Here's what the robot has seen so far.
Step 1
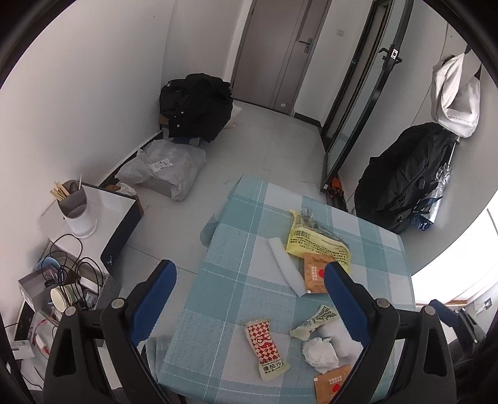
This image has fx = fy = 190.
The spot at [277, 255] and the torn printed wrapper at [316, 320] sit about 11.1 cm from each other.
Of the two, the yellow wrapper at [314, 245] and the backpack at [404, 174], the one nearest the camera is the yellow wrapper.
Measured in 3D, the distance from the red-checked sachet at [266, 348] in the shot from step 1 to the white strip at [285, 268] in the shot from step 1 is 11.8 cm.
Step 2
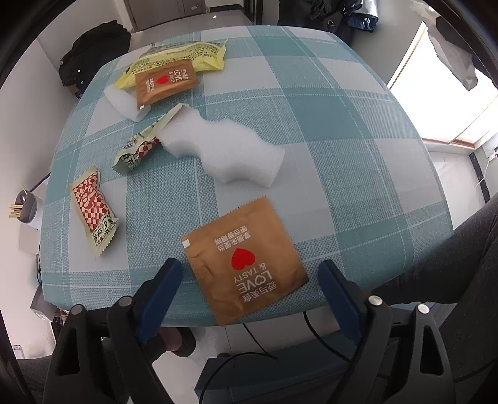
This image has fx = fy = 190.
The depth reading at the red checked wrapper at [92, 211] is 11.7 cm.
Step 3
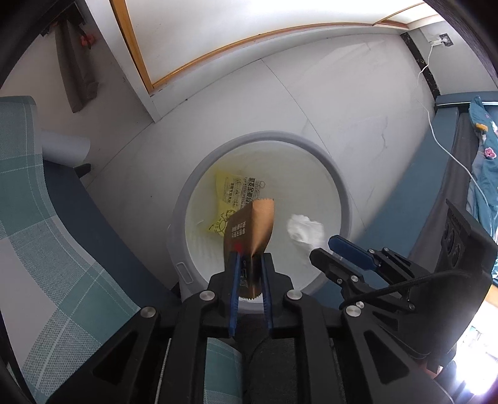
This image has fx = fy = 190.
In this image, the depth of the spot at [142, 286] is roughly 21.5 cm.
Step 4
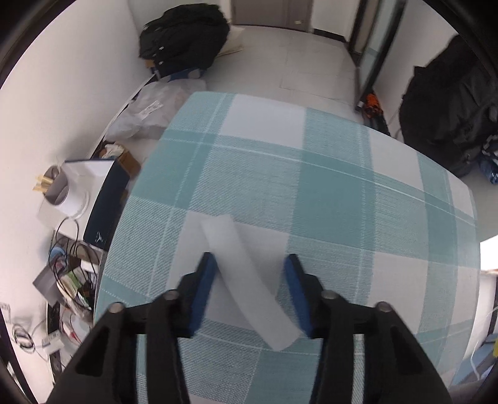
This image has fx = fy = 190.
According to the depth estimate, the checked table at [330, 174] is 14.6 cm from the camera.
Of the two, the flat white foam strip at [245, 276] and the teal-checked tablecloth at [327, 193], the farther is the teal-checked tablecloth.
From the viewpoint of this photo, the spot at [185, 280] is 9.0 cm away.
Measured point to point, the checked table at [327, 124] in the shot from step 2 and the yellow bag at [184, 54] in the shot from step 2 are 17.9 cm apart.
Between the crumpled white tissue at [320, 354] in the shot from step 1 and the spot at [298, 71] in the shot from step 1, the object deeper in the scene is the spot at [298, 71] in the shot from step 1.
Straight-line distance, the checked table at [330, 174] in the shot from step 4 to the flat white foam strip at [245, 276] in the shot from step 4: 10.4 cm.
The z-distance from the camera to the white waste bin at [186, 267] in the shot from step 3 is 16.4 cm.
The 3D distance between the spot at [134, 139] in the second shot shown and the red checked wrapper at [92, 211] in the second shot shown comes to 6.8 cm.
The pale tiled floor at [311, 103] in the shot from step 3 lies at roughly 40.7 cm from the camera.
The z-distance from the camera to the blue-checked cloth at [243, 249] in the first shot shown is 27.7 cm.
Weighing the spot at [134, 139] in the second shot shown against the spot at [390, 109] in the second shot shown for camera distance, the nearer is the spot at [134, 139] in the second shot shown.
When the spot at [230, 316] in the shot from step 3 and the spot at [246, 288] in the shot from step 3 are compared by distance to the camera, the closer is the spot at [230, 316] in the shot from step 3.
